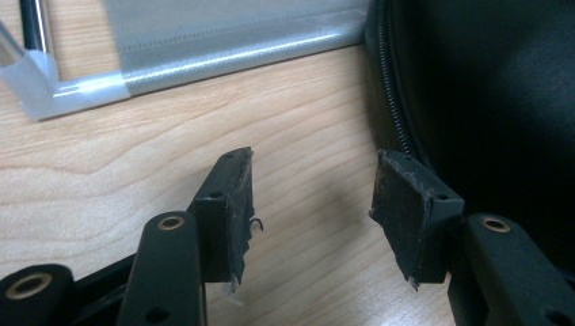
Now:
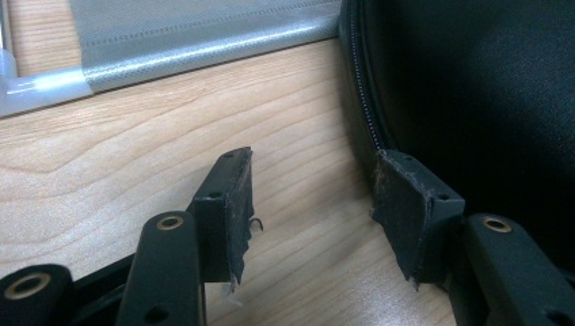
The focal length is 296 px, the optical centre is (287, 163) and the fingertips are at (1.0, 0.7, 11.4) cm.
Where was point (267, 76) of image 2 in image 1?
[296, 82]
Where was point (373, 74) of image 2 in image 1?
[404, 80]
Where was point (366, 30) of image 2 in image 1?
[398, 37]
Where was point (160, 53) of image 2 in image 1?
[195, 58]
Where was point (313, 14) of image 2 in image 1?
[340, 20]
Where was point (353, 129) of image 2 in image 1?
[381, 134]
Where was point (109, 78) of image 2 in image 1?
[146, 81]
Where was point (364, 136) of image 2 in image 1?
[394, 142]
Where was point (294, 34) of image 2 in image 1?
[323, 40]
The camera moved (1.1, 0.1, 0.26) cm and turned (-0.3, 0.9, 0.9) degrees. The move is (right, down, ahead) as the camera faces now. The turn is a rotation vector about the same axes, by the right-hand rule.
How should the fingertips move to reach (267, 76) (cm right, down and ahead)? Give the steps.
Match in image 1: (296, 82)
Lens distortion: small
Without the rotation = (296, 82) rotated by (0.3, -0.9, -0.9) degrees = (290, 80)
Shift in x = 290 - 267 = 23 px
Pixels from centre = 290 - 287 = 3 px
Depth = (focal length · move right - pixels from centre · move ahead) / shift = (296 · 1.1 - 3 · 0.26) / 23 = (325.6 - 0.78) / 23 = 324.82 / 23 = 14.1 cm
Right of the camera = (x - centre x) · depth / focal length = (267 - 287) · 14.1 / 296 = -1.0 cm
Down from the camera = (y - centre y) · depth / focal length = (76 - 163) · 14.1 / 296 = -4.1 cm
From the fingertips = (right, down, depth) - fingertips = (-1.0, -4.1, 14.1) - (1.0, 0.7, 11.4) = (-2.0, -4.8, 2.7) cm
Would closing now pinch that exact spot? no
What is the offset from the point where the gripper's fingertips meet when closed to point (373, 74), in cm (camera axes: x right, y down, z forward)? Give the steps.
Match in image 1: (404, 80)
Lens distortion: small
Without the rotation = (404, 80) rotated by (0.3, -0.9, -0.9) degrees = (398, 77)
Shift in x = 398 - 373 = 25 px
Pixels from centre = 398 - 287 = 111 px
Depth = (focal length · move right - pixels from centre · move ahead) / shift = (296 · 1.1 - 111 · 0.26) / 25 = (325.6 - 28.86) / 25 = 296.74 / 25 = 11.9 cm
Right of the camera = (x - centre x) · depth / focal length = (373 - 287) · 11.9 / 296 = 3.5 cm
Down from the camera = (y - centre y) · depth / focal length = (74 - 163) · 11.9 / 296 = -3.6 cm
From the fingertips = (right, down, depth) - fingertips = (3.5, -3.6, 11.9) - (1.0, 0.7, 11.4) = (2.5, -4.3, 0.5) cm
Would closing now pinch that exact spot? no
